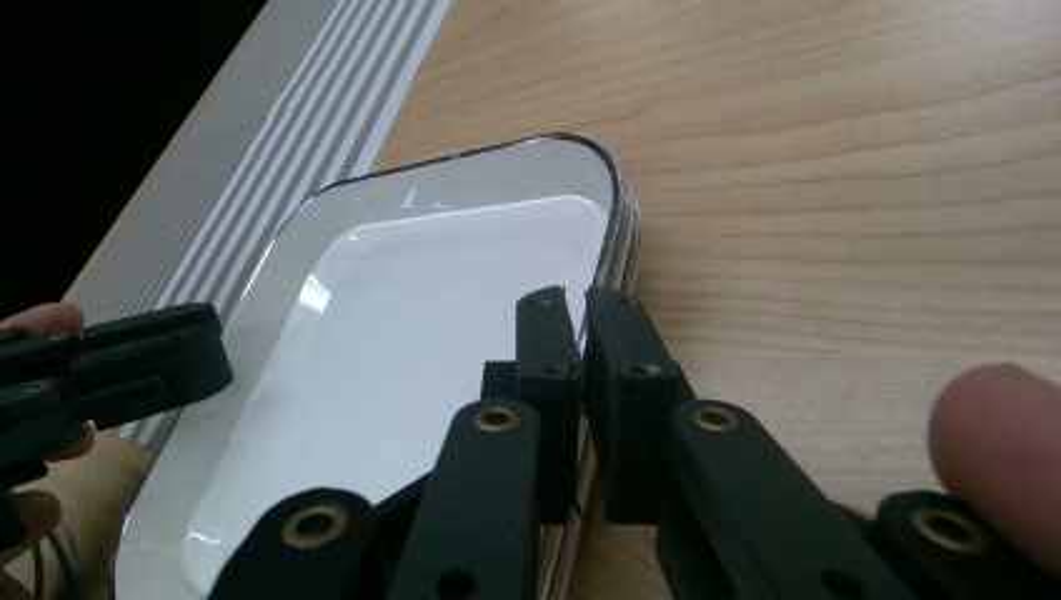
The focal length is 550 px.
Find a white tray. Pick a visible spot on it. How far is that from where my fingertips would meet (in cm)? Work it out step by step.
Where the fingertips would meet: at (572, 331), depth ≈ 11.2 cm
White tray: at (374, 318), depth ≈ 19.3 cm
Ahead = object depth - fingertip depth = 19.3 - 11.2 = 8.1 cm
Right of the fingertips ≈ -6.4 cm
Down from the fingertips ≈ 0.0 cm
Distance = sqrt(ahead^2 + right^2 + down^2) = sqrt(8.1^2 + (-6.4)^2 + 0.0^2) = 10.3 cm
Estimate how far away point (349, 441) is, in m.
0.17
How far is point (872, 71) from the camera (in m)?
0.14
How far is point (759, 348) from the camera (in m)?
0.12
